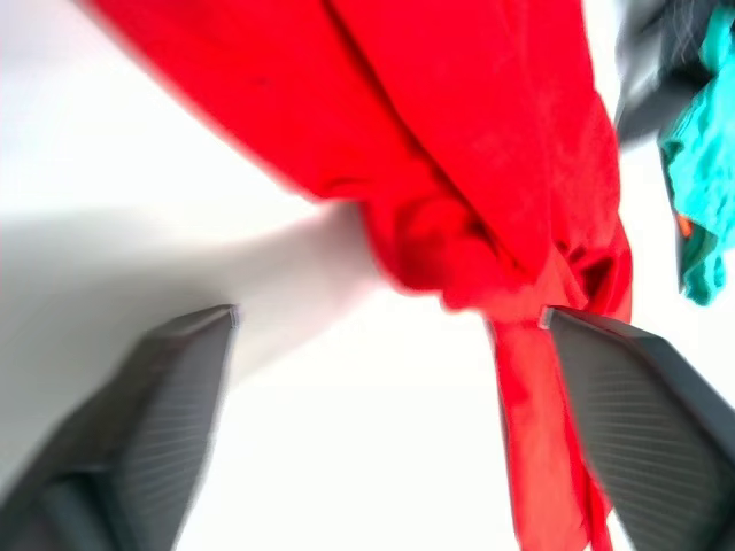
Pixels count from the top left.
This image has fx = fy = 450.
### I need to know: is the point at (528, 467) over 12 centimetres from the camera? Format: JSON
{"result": true}

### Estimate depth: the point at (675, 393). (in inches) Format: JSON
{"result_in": 2.5}

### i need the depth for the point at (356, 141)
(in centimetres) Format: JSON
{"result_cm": 10.8}

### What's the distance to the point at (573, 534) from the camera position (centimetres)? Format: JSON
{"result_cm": 21.1}

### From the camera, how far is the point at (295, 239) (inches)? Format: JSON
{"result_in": 4.5}

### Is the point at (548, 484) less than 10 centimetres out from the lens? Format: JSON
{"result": false}

